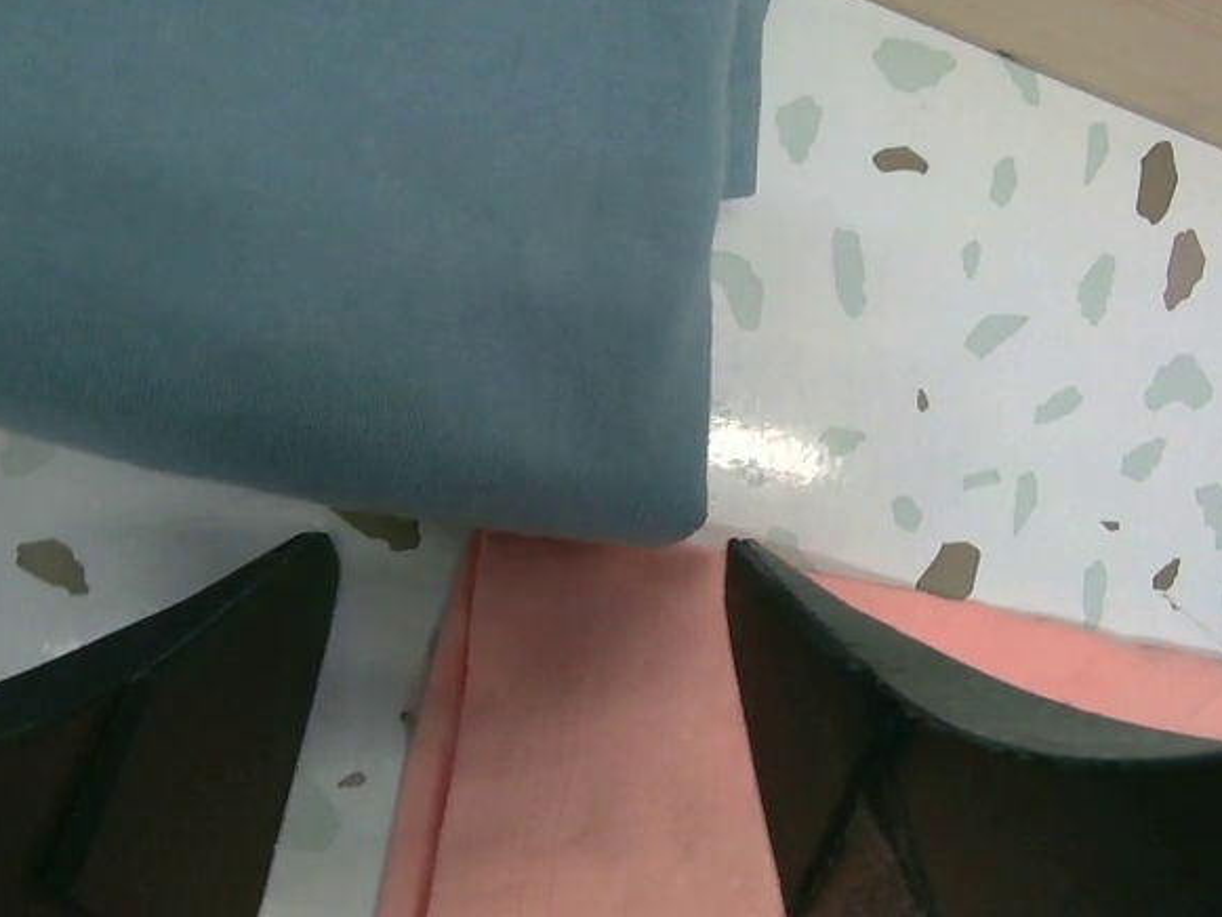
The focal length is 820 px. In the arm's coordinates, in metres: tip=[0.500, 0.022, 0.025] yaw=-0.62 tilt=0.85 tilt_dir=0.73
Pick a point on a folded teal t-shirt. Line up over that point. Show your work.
Folded teal t-shirt: pixel (308, 181)
Where the gripper would land: (513, 542)
Gap right in the picture: about -0.037 m
Gap up in the picture: about 0.056 m
Picture right, in the arm's axes = (cos(yaw), sin(yaw)) = (cos(-0.62), sin(-0.62)) = (0.814, -0.581)
Picture up, in the arm's axes = (-sin(yaw), cos(yaw)) = (0.581, 0.814)
Move = gap right * picture right + gap up * picture up = -0.037 * (0.814, -0.581) + 0.056 * (0.581, 0.814) = (0.002, 0.067) m
New position = tip + move = (0.500, 0.022) + (0.002, 0.067) = (0.502, 0.089) m
Length of the move = sqrt(0.002^2 + 0.067^2) = 0.067 m
Lined up already (within 0.02 m)? 0.067 >= 0.02, so no
